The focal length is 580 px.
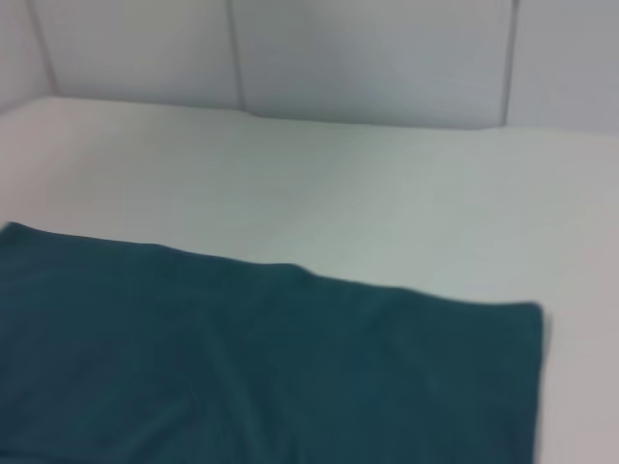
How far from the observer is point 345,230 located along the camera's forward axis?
0.583 meters

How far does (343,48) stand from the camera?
80.7 centimetres

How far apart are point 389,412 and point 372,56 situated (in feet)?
1.813

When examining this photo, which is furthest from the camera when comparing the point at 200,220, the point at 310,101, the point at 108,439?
the point at 310,101

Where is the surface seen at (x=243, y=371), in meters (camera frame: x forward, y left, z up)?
(0.421, 0.051, -0.098)

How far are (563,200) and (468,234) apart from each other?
0.125 metres

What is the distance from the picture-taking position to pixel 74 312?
0.498 m

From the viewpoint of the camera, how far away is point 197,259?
555 millimetres

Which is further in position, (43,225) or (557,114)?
(557,114)

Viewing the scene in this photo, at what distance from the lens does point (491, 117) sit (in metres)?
0.788

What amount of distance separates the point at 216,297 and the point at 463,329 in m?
0.205

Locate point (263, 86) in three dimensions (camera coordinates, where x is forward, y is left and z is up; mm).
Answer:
(877, 77, 221)

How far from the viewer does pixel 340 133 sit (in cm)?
81.8

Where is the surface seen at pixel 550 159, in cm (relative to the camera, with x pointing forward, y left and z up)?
(69.8, -27.8, 8.8)

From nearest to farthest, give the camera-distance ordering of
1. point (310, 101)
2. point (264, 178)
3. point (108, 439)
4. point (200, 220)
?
1. point (108, 439)
2. point (200, 220)
3. point (264, 178)
4. point (310, 101)

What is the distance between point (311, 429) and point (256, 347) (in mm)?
90

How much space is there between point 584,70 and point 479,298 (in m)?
0.407

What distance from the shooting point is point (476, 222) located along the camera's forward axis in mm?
580

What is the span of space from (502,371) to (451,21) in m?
0.500

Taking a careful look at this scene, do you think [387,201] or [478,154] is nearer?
[387,201]

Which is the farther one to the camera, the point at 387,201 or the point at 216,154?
the point at 216,154

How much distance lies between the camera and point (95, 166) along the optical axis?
772 millimetres

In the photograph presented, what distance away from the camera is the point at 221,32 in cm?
85.9
